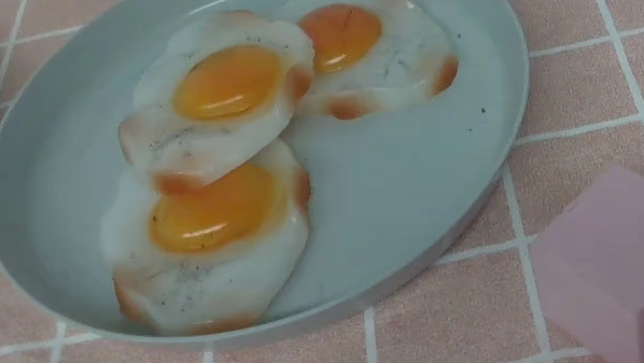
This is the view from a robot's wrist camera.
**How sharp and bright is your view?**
Somewhat dim and slightly soft.

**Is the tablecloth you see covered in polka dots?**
No, it has a grid of pale lines.

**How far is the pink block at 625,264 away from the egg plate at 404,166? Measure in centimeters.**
10.3

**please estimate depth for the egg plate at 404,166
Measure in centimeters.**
30.9

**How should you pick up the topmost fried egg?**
Grip it gently by a free edge.

